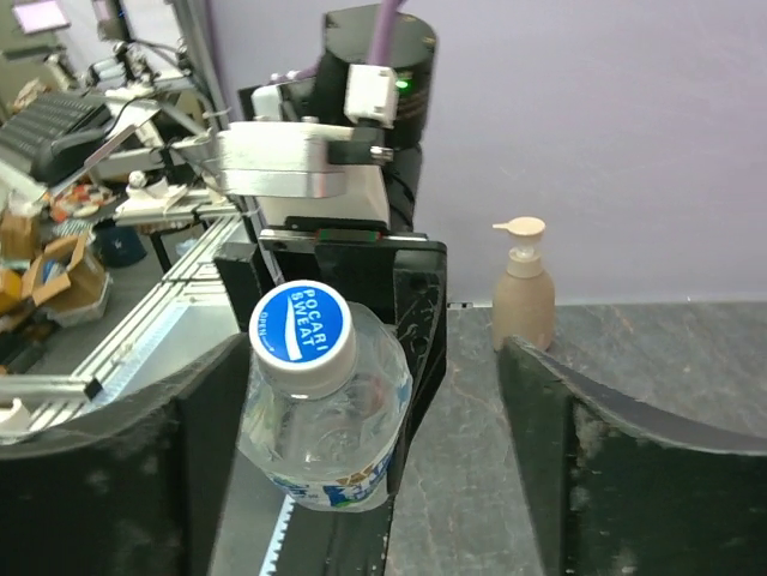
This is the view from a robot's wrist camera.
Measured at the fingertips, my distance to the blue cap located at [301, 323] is 2.6 cm.
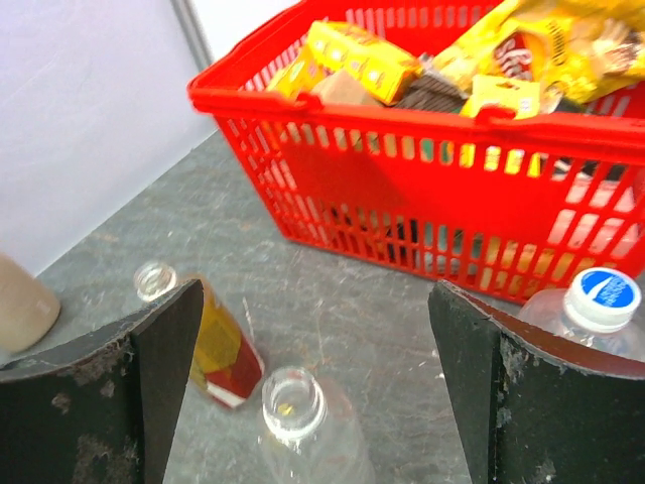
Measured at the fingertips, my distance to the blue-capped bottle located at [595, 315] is 15.4 cm.
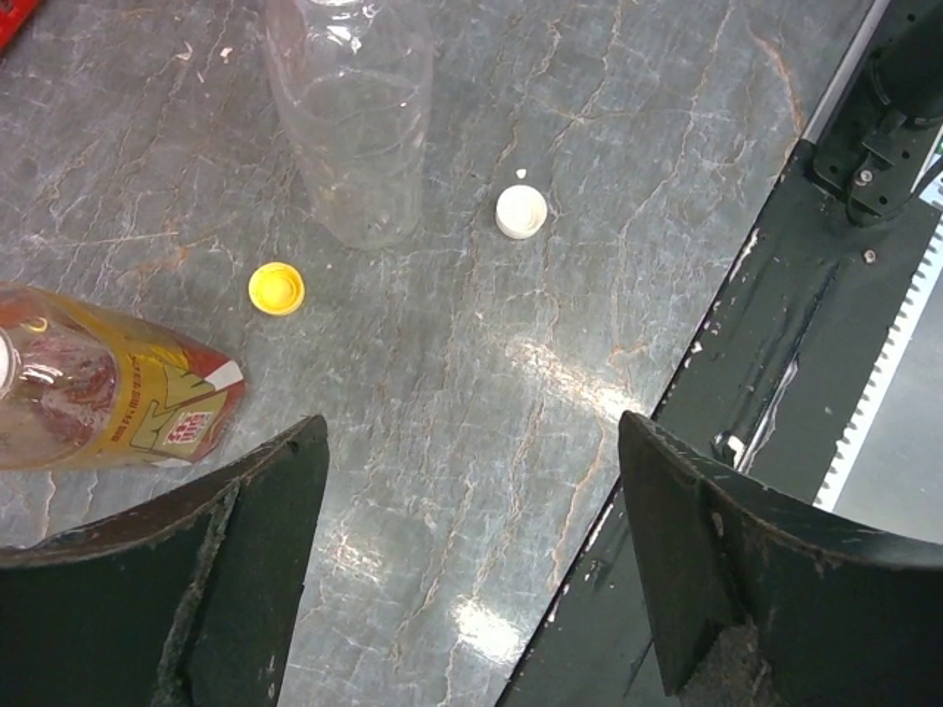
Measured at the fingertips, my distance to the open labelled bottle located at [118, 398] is 13.4 cm.
